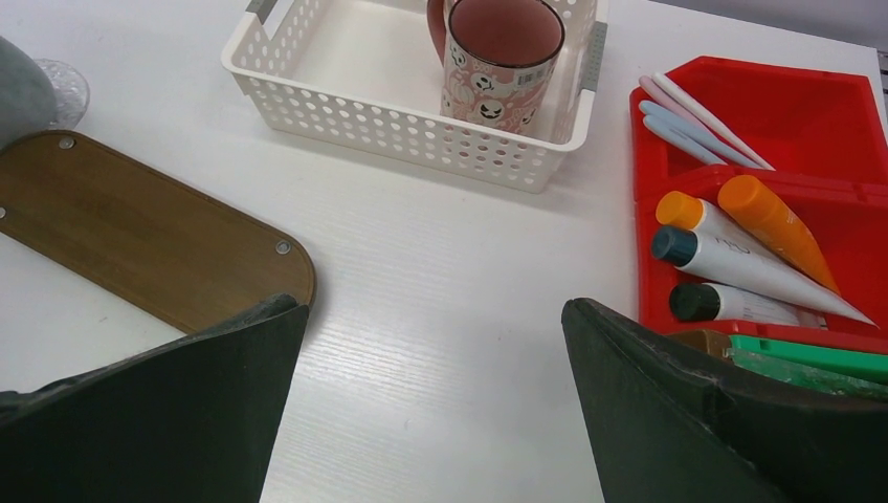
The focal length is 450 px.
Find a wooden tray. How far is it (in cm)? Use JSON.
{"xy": [183, 256], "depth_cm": 35.1}
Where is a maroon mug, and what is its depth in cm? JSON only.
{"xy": [497, 41], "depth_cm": 32.5}
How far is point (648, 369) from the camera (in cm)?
9.2
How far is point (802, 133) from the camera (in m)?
0.42
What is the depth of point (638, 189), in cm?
38.5
